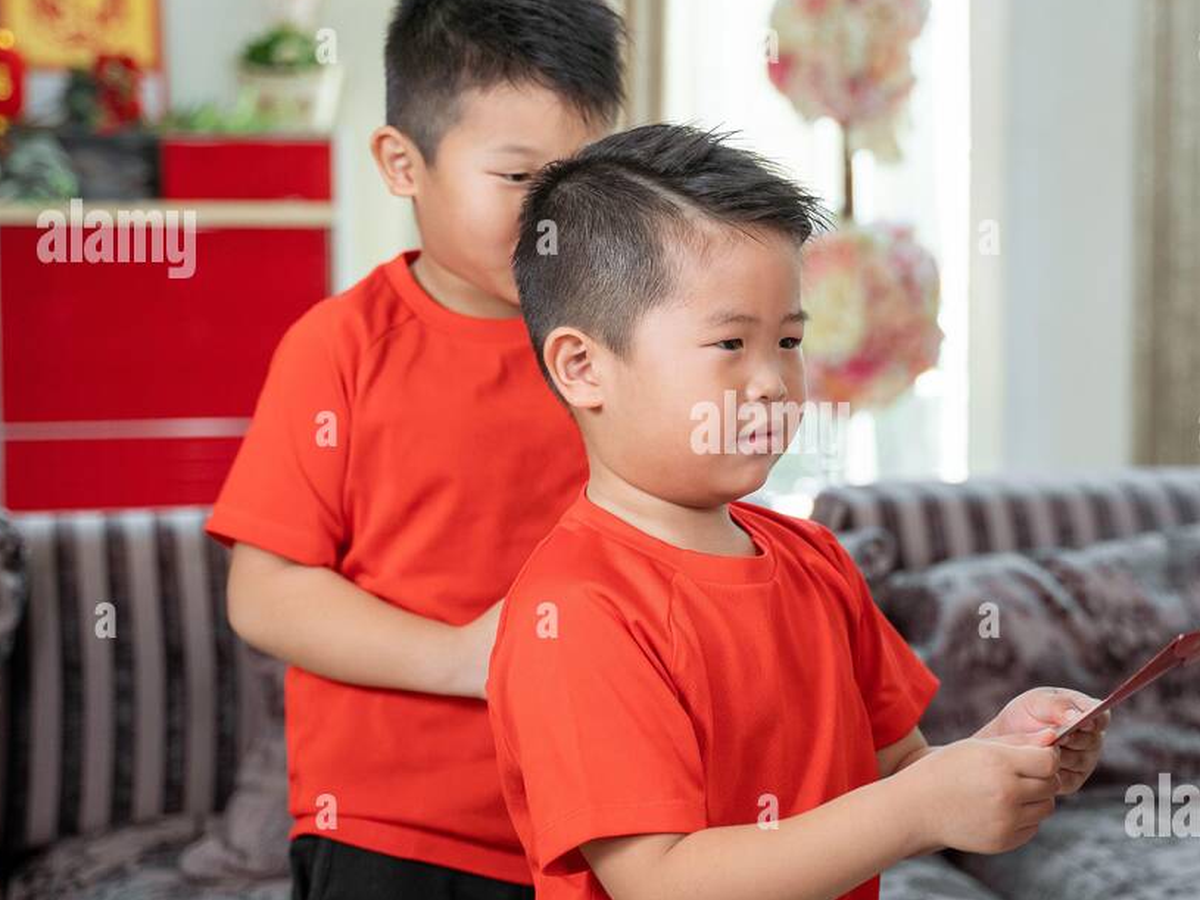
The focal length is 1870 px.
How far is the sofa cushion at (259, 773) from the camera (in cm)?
194.3
